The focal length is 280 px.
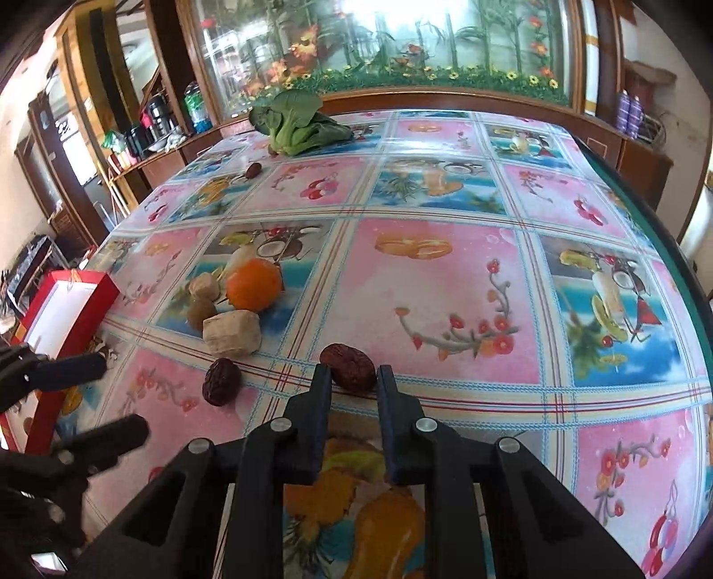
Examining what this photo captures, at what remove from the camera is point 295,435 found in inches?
2.97

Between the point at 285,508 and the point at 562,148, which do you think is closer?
the point at 285,508

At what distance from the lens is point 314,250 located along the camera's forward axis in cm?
20.0

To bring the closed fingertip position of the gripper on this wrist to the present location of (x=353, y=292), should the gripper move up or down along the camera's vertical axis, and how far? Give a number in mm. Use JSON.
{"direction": "up", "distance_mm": 42}

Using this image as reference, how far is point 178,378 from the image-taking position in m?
0.146

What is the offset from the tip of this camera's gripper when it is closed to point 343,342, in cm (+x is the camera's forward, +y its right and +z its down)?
(1.8, -0.6, -1.4)

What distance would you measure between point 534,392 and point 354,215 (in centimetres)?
18.6

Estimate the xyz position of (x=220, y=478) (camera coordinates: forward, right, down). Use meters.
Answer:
(0.062, -0.039, 0.052)

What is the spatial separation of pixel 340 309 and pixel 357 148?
27.9 centimetres

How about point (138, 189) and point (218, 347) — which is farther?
point (138, 189)

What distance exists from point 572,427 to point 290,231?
0.787 ft

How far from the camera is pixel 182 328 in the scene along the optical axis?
0.173 meters

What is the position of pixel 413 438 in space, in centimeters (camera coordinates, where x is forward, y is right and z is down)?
(7.4, 1.8, 4.2)

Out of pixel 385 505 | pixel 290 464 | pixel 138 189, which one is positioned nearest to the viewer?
pixel 290 464

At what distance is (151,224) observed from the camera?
32.0 centimetres

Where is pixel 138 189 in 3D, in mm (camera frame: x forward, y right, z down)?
(1480, -1637, -848)

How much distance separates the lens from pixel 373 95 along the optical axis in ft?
2.997

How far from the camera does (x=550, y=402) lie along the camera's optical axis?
4.04 inches

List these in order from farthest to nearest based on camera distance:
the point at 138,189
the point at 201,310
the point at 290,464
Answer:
the point at 138,189, the point at 201,310, the point at 290,464

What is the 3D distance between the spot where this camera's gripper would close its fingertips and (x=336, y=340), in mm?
26

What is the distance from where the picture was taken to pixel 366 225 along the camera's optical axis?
0.211m

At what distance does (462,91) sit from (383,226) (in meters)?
1.103

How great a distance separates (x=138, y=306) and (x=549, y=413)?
32.0cm

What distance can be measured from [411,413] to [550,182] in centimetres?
30.6

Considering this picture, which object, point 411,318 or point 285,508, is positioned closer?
point 285,508

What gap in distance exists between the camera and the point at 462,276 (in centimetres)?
16.3

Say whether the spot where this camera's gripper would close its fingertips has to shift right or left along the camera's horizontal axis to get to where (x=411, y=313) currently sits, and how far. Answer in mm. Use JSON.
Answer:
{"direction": "right", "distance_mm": 31}
